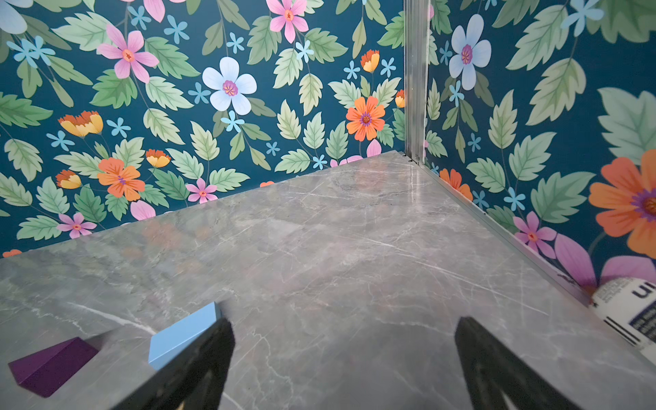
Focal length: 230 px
Q1. the depth at the blue block in mm? A rough figure will do. Number only.
A1. 222

Q2. Which way should I jog the tool to line it up with the blue block, left or right?
A2. left

